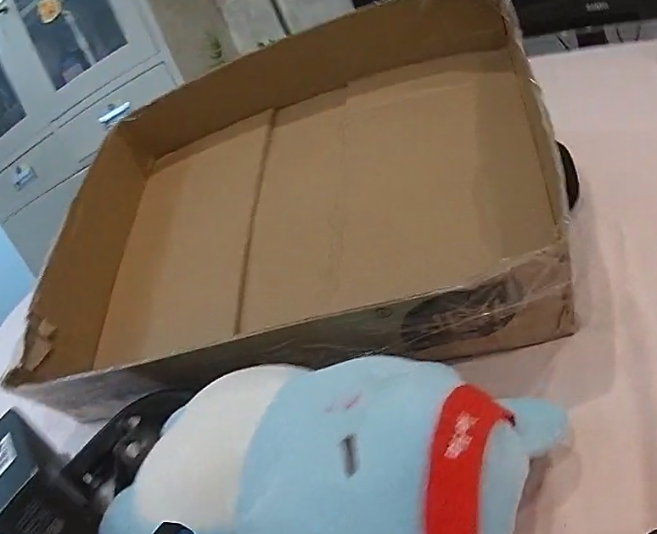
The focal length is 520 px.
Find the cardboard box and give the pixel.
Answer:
(325, 212)

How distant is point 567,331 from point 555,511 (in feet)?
0.376

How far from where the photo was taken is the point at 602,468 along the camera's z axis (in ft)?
0.662

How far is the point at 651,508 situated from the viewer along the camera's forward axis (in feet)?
0.570

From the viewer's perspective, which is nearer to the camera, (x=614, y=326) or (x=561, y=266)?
(x=561, y=266)

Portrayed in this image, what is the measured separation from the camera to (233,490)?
0.175 metres

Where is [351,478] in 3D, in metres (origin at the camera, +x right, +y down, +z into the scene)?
(0.006, 0.064, 0.149)

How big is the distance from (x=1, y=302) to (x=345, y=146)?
1.545 meters

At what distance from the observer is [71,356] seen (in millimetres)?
423

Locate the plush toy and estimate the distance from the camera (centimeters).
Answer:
[342, 526], 14.1 centimeters

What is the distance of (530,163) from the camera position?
1.222 feet

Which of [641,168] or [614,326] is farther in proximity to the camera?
[641,168]

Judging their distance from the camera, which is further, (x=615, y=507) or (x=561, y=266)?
(x=561, y=266)

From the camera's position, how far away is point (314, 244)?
0.410m

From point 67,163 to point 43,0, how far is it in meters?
0.472

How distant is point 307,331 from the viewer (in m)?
0.282

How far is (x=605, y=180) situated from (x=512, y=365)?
23.8 cm

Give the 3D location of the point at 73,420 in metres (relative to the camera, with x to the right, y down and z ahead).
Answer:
(-0.243, 0.129, 0.431)

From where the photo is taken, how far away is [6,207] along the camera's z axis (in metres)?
1.423
